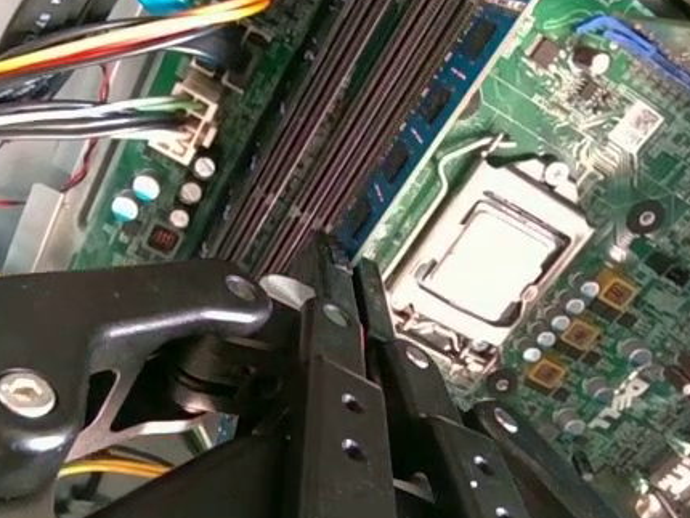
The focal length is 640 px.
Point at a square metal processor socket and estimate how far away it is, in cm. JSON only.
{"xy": [506, 236], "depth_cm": 20.0}
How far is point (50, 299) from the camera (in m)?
0.09
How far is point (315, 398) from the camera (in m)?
0.09
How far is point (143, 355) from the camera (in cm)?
10.0
